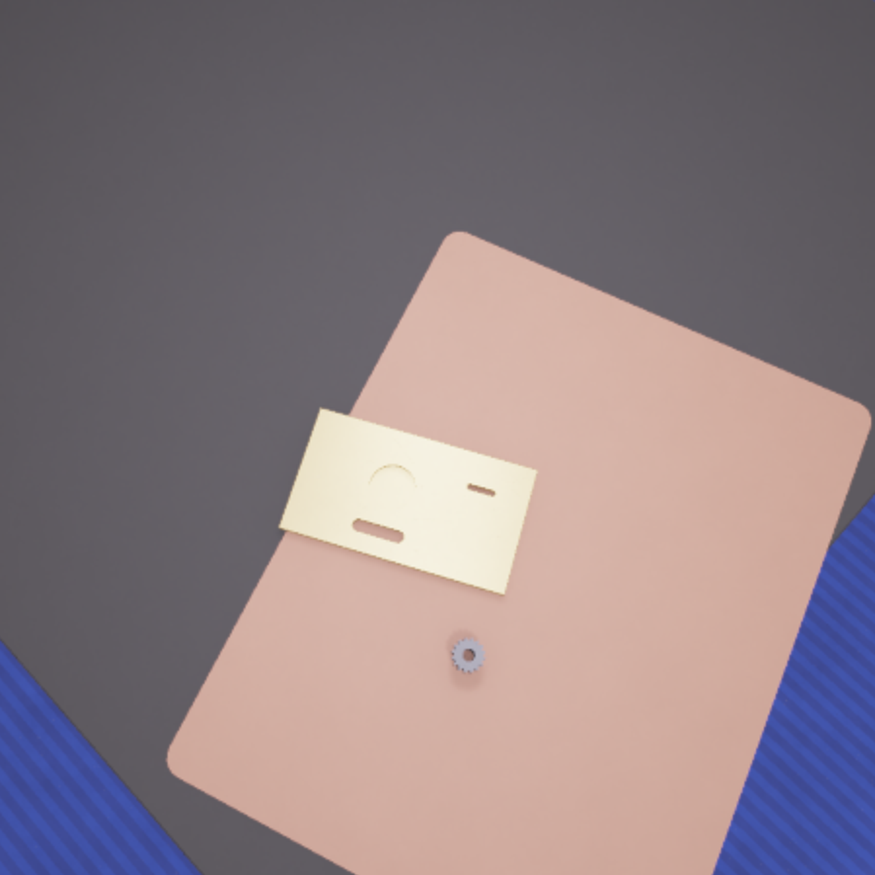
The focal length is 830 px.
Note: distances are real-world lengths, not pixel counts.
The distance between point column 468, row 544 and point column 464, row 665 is 9.3 centimetres.
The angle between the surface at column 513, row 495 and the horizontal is 0°.
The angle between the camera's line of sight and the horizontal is 73°.
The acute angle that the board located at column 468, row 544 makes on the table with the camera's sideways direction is 16°.
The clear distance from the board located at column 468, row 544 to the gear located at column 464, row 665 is 3.9 centimetres.
